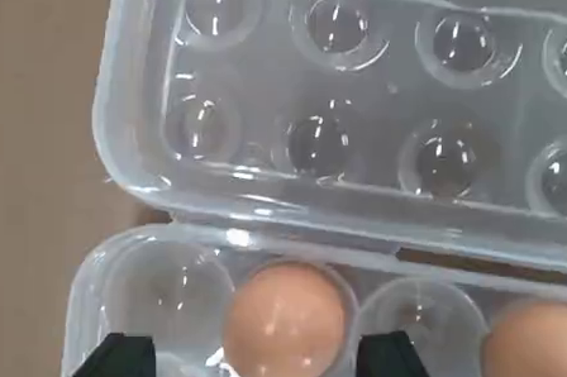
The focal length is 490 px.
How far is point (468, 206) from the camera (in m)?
0.181
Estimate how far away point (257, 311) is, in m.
0.162
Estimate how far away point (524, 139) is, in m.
0.180
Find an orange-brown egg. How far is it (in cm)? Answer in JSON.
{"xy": [286, 325], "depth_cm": 16.2}
